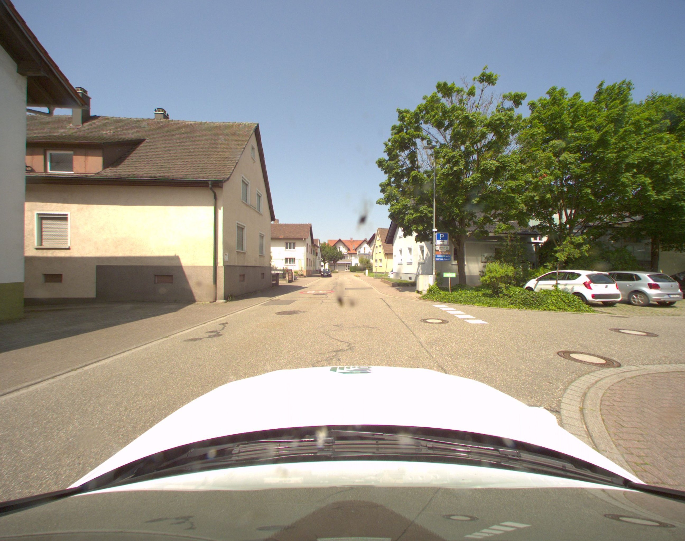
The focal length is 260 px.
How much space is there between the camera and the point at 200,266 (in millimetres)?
11520

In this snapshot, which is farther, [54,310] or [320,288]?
[320,288]

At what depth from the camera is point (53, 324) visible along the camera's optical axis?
684 cm

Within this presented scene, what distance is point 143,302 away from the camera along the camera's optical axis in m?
10.9

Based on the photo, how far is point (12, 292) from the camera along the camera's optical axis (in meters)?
7.21

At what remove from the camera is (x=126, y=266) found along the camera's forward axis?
11.4 m

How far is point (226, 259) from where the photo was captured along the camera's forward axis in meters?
12.0

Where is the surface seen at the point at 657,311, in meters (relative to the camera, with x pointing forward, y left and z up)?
(9.60, -11.63, -1.57)

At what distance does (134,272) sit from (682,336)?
1793 cm

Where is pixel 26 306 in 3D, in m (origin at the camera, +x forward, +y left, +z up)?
(7.57, 9.47, -1.10)

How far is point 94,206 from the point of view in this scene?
1131 cm

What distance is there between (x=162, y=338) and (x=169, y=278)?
686 centimetres

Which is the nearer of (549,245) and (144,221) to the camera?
(144,221)

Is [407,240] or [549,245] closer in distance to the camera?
[549,245]

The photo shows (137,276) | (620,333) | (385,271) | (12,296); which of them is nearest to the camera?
(620,333)

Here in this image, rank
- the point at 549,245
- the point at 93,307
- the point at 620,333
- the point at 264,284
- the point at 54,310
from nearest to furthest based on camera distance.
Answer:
the point at 620,333, the point at 54,310, the point at 93,307, the point at 264,284, the point at 549,245

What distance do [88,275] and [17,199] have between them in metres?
5.01

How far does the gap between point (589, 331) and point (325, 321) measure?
6.53 m

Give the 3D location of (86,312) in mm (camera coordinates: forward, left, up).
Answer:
(8516, 8654, -1435)

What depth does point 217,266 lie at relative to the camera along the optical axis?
1158 cm

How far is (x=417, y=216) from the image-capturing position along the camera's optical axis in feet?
43.6

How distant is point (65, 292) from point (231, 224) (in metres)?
7.51

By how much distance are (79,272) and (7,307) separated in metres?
4.93
